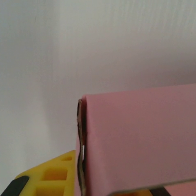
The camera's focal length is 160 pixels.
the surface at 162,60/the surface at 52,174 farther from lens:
the surface at 162,60
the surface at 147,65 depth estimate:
5 inches
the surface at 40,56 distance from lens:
5 inches
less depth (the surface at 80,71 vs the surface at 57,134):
the surface at 80,71
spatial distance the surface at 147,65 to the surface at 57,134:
5 inches
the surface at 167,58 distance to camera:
5 inches
